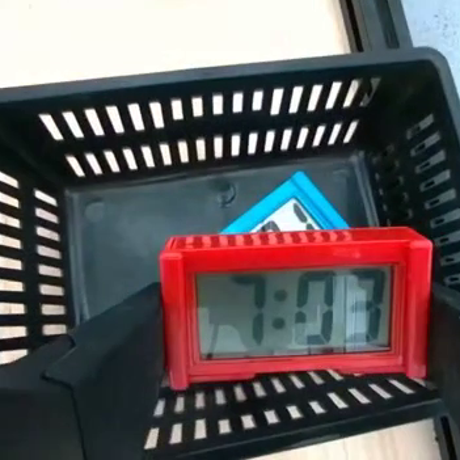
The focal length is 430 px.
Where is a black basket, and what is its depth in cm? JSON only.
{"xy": [110, 164], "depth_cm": 14.5}
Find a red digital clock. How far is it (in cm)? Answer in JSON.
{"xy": [291, 302], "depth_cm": 9.3}
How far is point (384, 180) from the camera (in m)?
0.152
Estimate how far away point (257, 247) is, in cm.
9.1
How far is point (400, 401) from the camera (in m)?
0.112
